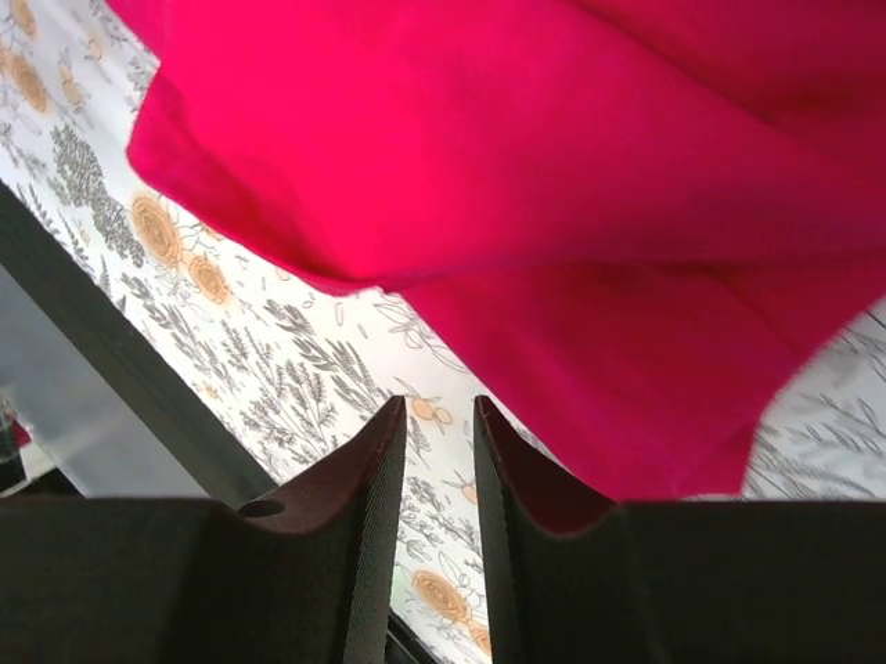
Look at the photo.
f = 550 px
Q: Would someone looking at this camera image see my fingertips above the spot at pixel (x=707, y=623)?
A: Yes
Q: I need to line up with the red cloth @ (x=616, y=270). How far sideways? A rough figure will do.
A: Right by 5 centimeters
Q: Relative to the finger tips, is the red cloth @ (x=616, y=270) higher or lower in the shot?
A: Higher
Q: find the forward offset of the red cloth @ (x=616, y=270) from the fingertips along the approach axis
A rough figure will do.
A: Roughly 3 centimeters
